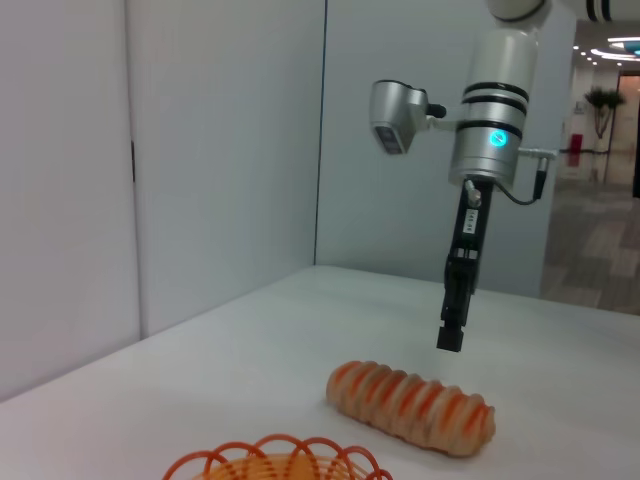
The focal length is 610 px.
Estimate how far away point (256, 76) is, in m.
0.783
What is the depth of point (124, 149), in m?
0.598
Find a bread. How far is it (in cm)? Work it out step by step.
Position in the image: (432, 415)
Edge pixels: (328, 384), (493, 433)
Size in the image = √((493 - 328)² + (433 - 384)²) = 172 px
Actual size ≈ 13.3 cm
Depth = focal length · actual size / size in the image = 610 · 13.3 / 172 = 47.2 cm
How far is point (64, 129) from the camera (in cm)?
53.5
